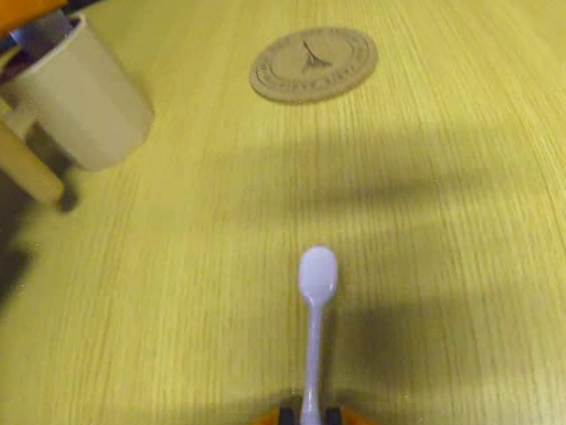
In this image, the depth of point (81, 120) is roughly 24 cm.
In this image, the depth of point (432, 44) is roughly 26 cm.
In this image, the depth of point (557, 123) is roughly 20 cm.
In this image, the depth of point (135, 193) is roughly 25 cm.
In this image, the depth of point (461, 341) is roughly 15 cm.
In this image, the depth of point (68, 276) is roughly 23 cm.
